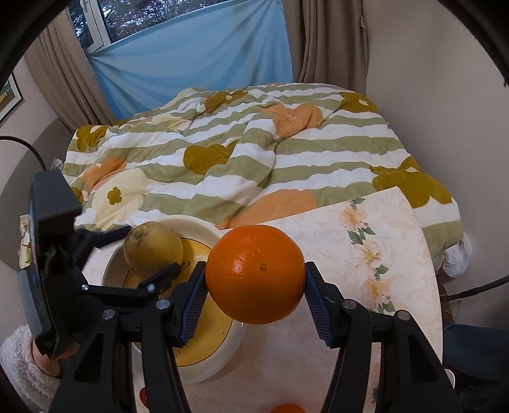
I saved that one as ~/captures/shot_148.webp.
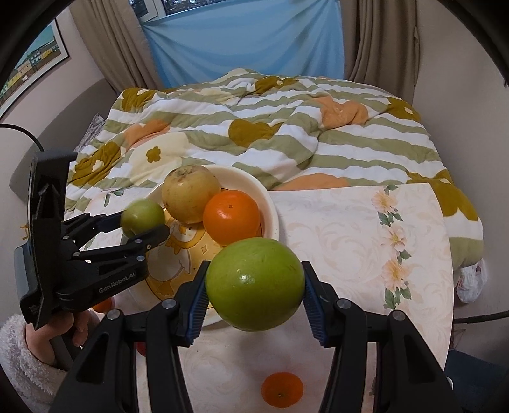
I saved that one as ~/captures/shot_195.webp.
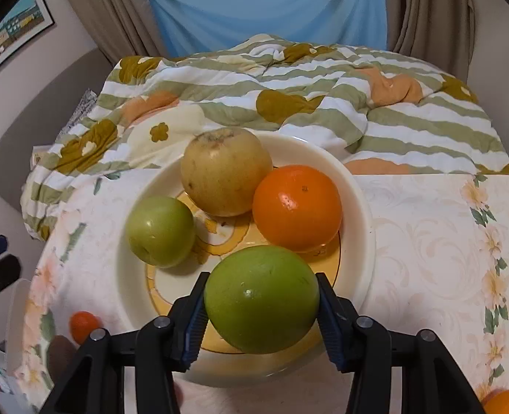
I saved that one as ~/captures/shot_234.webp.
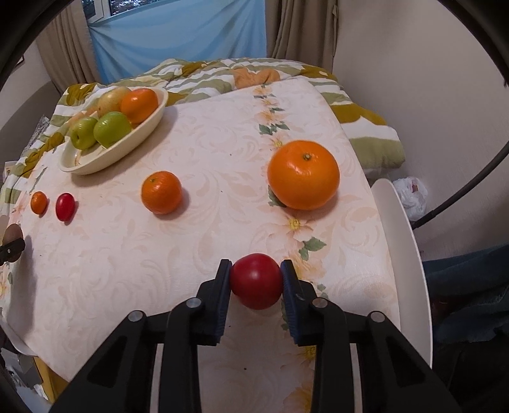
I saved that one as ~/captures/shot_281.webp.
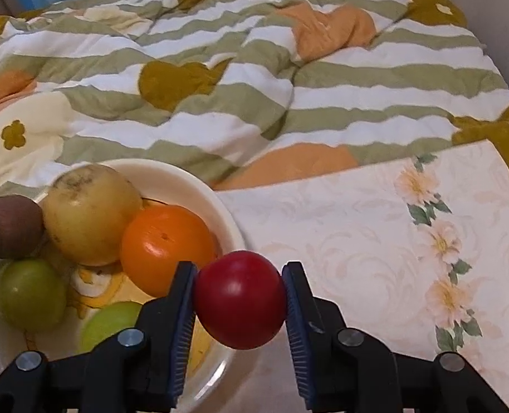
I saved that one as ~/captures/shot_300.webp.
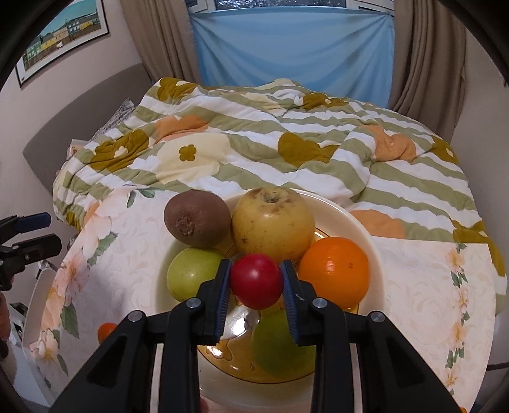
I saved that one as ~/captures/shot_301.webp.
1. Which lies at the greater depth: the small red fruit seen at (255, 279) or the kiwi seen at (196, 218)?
It's the kiwi.
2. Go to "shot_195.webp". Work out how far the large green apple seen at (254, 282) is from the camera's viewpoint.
Depth: 8.3 cm.
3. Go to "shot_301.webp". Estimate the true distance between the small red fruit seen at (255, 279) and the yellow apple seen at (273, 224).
Just about 4.9 cm.
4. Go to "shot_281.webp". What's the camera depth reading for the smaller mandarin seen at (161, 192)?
I'd say 14.1 cm.
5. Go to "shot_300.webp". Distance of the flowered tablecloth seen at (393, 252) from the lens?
About 22.7 cm from the camera.
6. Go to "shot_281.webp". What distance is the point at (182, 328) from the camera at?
Close to 5.8 cm.
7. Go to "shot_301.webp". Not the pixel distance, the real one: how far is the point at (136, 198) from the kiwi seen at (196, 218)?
Just about 20.9 cm.
